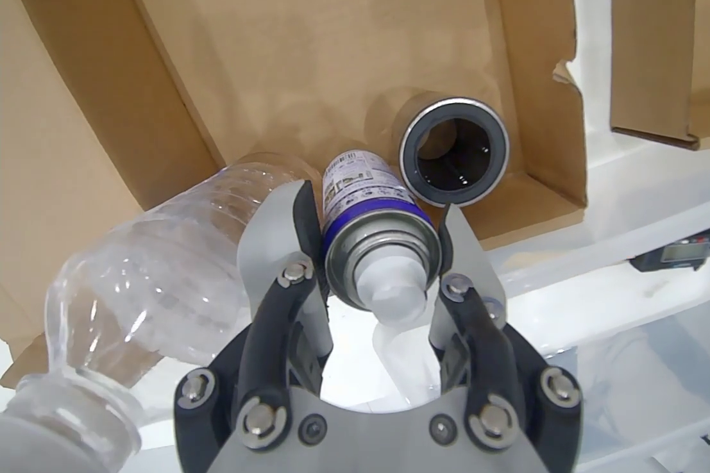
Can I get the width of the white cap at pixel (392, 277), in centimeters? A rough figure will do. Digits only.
2
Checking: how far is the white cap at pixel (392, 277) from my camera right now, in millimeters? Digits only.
99
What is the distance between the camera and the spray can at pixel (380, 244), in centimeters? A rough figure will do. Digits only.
11
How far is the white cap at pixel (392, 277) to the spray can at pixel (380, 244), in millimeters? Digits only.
13
